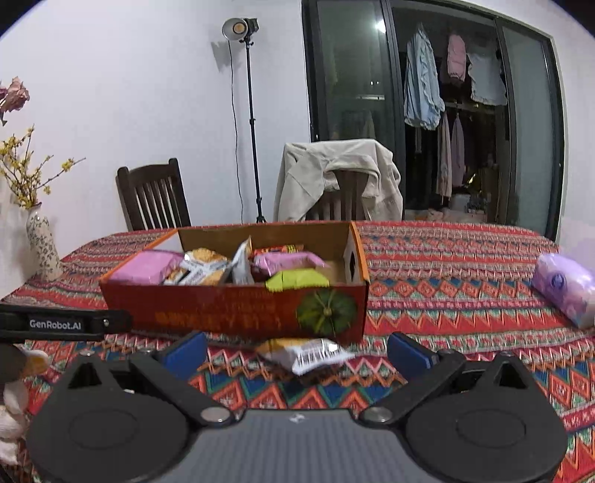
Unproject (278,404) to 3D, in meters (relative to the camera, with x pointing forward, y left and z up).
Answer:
(0.209, 0.016, -0.112)

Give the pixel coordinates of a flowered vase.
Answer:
(43,242)

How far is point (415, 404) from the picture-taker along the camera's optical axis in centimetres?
5.9

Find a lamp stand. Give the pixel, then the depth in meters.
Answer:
(252, 122), 1.645 meters

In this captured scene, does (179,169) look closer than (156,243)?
No

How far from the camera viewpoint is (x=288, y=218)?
3.940 feet

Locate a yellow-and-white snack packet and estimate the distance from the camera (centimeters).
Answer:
(305,355), 22.3 centimeters

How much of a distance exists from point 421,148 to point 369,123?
1.341 metres

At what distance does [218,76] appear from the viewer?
1.463m

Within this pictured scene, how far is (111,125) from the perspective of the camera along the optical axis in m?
0.743

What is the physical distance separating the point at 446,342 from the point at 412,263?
208 millimetres

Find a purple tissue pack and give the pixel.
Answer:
(565, 288)

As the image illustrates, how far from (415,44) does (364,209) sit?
205.0 cm

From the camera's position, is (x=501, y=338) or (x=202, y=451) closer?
(x=202, y=451)

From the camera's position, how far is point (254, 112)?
165.1 centimetres

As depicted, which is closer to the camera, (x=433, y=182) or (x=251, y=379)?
(x=251, y=379)

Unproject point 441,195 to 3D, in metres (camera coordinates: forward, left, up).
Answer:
(2.836, -1.669, 0.853)

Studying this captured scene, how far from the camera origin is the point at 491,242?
1.706 feet

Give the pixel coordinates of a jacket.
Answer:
(305, 170)

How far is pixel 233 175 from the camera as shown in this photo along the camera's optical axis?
1772mm

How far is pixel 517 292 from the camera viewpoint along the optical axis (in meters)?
0.322

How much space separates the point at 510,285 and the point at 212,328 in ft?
1.422
